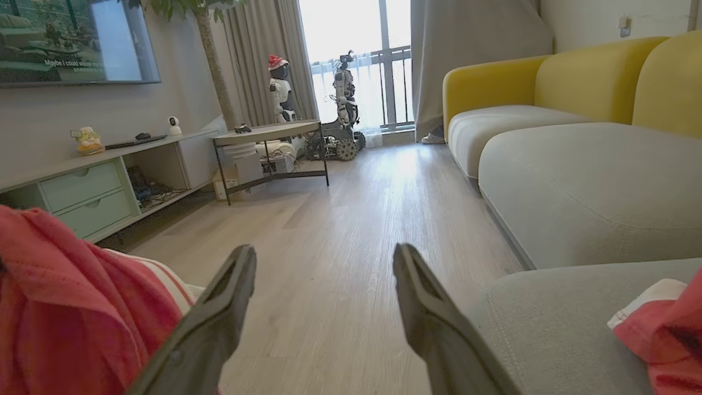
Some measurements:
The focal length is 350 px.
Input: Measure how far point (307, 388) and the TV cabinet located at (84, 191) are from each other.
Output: About 1.40 metres.
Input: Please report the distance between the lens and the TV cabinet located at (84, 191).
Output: About 1.49 metres.
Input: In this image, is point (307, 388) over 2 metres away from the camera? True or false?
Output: False.
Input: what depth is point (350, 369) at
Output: About 0.82 metres.
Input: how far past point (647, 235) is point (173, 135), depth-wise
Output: About 1.74 metres.
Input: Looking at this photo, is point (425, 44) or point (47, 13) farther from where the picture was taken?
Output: Point (425, 44).
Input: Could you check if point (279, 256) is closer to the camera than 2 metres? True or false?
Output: True.
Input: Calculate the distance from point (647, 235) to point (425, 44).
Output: About 3.13 metres.
